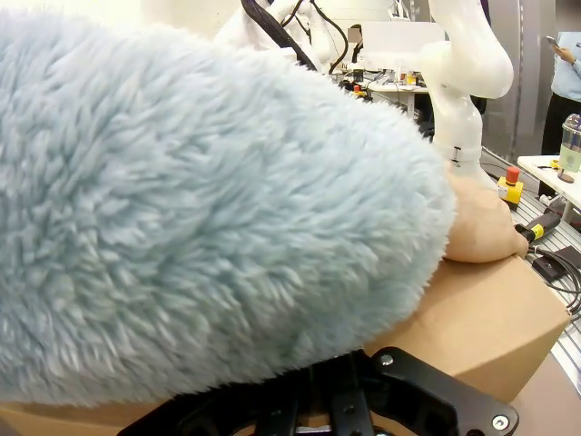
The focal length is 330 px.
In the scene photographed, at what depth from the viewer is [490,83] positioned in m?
0.482

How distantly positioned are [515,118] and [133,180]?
12.402ft

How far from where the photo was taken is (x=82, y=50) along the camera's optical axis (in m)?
0.060

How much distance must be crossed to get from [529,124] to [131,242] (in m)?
3.626

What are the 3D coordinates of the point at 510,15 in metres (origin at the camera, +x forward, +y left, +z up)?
(2.219, -2.170, 2.013)

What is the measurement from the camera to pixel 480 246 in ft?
0.616

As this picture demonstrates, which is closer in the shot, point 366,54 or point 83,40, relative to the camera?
point 83,40

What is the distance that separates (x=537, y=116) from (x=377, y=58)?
1829 millimetres

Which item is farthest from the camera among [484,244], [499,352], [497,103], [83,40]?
[497,103]

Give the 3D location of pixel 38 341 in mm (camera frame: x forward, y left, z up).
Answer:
(62, 64, -31)

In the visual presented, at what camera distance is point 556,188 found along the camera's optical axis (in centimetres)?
68.7

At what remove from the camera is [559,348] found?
1.181ft

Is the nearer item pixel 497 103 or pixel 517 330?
pixel 517 330

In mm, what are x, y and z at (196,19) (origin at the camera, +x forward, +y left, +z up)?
(3692, 1229, 2691)

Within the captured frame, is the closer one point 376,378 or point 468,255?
point 376,378

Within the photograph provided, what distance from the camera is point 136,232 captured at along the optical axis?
0.066m

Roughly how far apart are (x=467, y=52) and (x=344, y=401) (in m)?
0.620

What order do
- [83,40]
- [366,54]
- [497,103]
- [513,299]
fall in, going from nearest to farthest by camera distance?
[83,40] → [513,299] → [366,54] → [497,103]

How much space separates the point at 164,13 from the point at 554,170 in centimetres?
430.4

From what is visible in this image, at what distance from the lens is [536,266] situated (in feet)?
1.708

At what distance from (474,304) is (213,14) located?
15.471ft

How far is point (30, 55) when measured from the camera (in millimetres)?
59

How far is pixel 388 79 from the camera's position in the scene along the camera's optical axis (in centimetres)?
218.6
